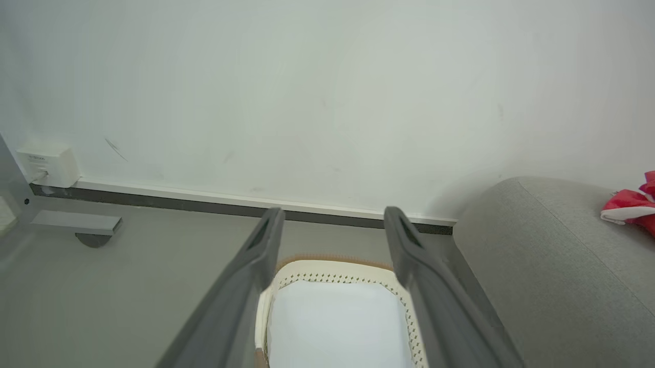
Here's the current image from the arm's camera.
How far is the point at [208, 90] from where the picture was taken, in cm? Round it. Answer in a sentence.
Along the camera's viewing axis, the point at [208, 90] is 52 centimetres out.
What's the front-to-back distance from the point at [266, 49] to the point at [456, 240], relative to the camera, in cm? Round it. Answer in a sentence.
From the camera, the point at [456, 240] is more distant than the point at [266, 49] by 20 centimetres.
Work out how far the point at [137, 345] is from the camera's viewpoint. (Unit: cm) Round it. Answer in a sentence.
Relative to the camera, the point at [137, 345] sits at a depth of 44 centimetres.
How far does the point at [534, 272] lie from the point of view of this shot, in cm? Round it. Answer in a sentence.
From the viewpoint of this photo, the point at [534, 272] is 47 centimetres away.
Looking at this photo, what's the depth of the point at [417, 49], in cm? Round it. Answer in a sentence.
From the lens, the point at [417, 49] is about 51 centimetres away.
